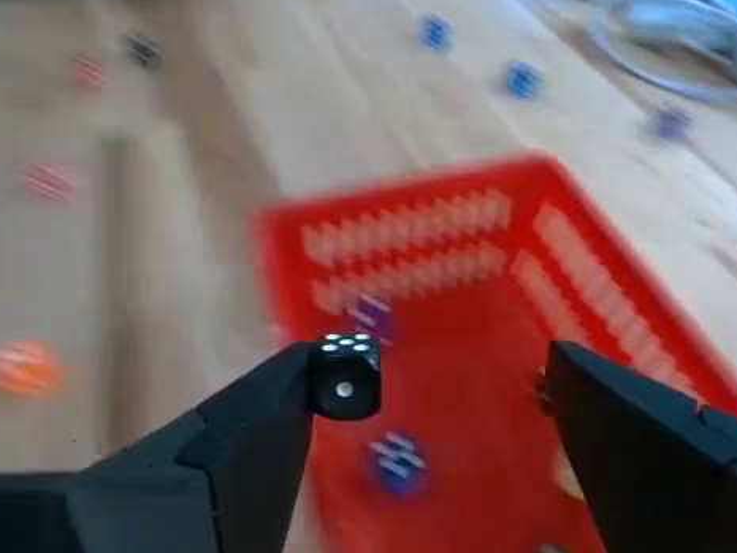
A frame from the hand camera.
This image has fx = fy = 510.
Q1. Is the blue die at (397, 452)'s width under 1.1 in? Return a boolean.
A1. true

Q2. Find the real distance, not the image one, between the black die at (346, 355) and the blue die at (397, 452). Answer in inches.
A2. 3

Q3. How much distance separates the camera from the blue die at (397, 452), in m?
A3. 0.17

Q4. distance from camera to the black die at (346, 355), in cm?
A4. 10

